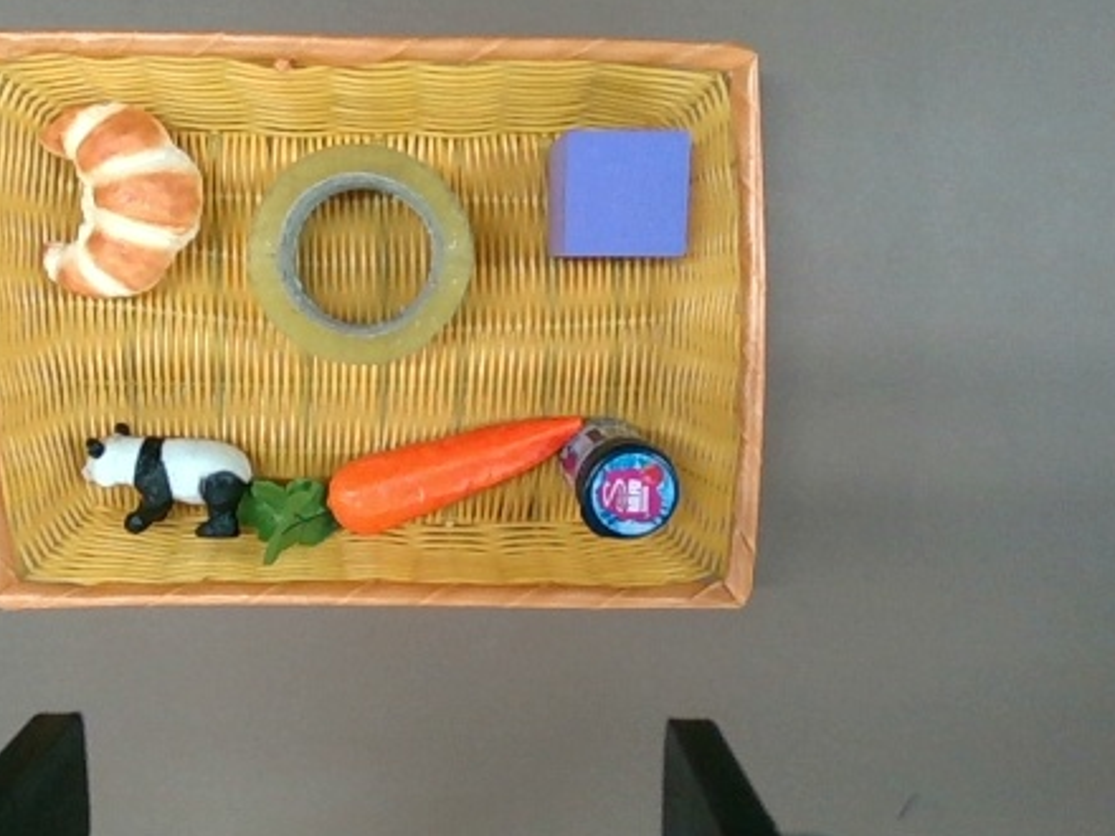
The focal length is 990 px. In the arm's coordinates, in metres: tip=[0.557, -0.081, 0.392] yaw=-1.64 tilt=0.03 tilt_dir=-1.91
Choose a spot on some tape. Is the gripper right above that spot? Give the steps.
Tape: at (358, 249)
Going straight down, the gripper lands at: (396, 456)
Error right in the picture: about -0.019 m
Error up in the picture: about 0.112 m
Picture right, in the arm's axes = (cos(yaw), sin(yaw)) = (cos(-1.64), sin(-1.64)) = (-0.069, -0.998)
Picture up, in the arm's axes = (-sin(yaw), cos(yaw)) = (0.998, -0.069)
Move = error right * picture right + error up * picture up = -0.019 * (-0.069, -0.998) + 0.112 * (0.998, -0.069) = (0.113, 0.011) m
Goal = tip + move = (0.557, -0.081) + (0.113, 0.011) = (0.670, -0.070) m
Distance to move = sqrt(0.113^2 + 0.011^2) = 0.114 m
Lined up (within 0.02 m)? 0.114 >= 0.02, so no
